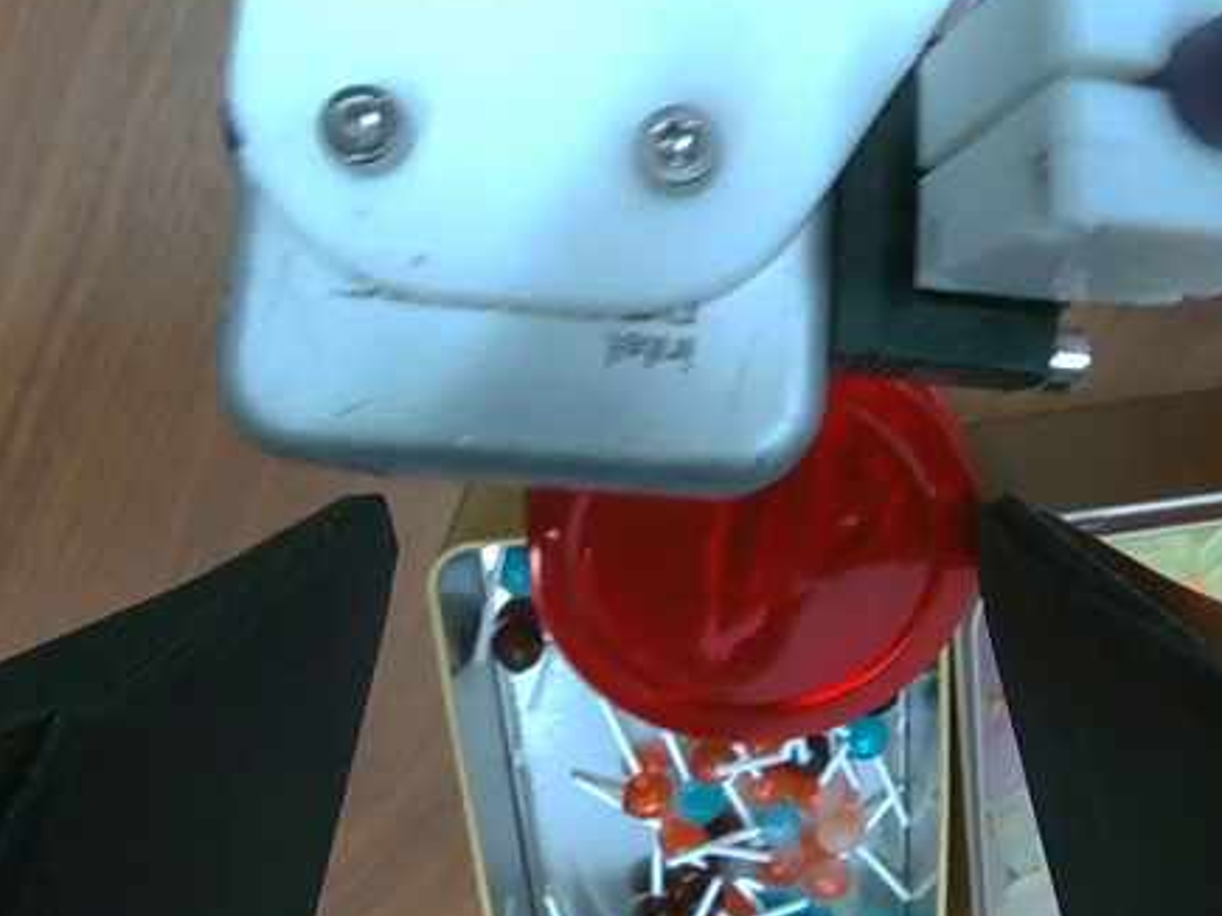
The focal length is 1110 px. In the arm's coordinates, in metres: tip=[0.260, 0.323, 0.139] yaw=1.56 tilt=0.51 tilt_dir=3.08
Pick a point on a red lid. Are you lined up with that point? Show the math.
Red lid: at (773, 613)
Spot straight below the gripper: (677, 518)
Offset right in the image ≈ 0.013 m
Offset up in the image ≈ -0.012 m
Image right, in the arm's axes = (cos(yaw), sin(yaw)) = (cos(1.56), sin(1.56)) = (0.011, 1.000)
Image up, in the arm's axes = (-sin(yaw), cos(yaw)) = (-1.000, 0.011)
Move = offset right × image right + offset up × image up = 0.013 × (0.011, 1.000) + (-0.012) × (-1.000, 0.011) = (0.012, 0.013) m
New position = tip + move = (0.260, 0.323) + (0.012, 0.013) = (0.272, 0.336) m
Length of the move = √(0.012² + 0.013²) = 0.018 m
Lined up (within 0.02 m)? 0.018 < 0.02, so yes
